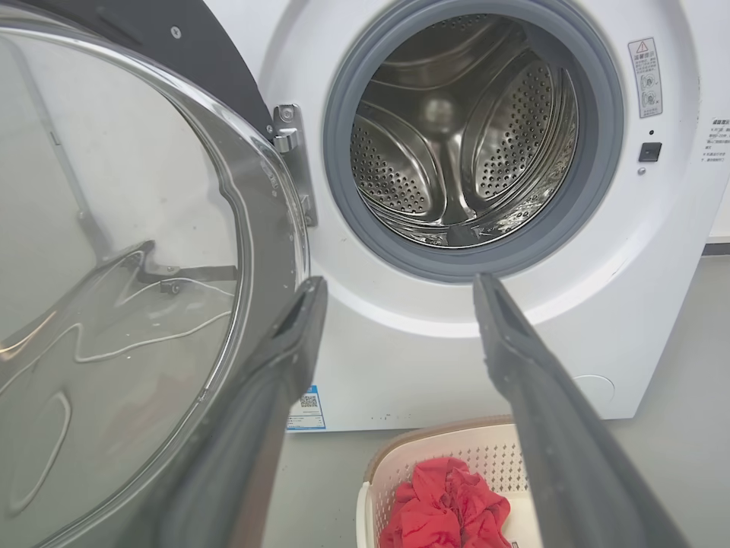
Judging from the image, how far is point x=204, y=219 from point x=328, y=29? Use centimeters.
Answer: 23.2 centimeters
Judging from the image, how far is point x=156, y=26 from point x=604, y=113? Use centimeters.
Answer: 42.3 centimeters
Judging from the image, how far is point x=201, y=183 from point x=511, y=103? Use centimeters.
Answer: 66.6 centimeters
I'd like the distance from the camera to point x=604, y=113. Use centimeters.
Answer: 37.8 centimeters
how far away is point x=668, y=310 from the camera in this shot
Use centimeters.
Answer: 48.1 centimeters
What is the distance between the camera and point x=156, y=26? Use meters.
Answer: 0.255 meters
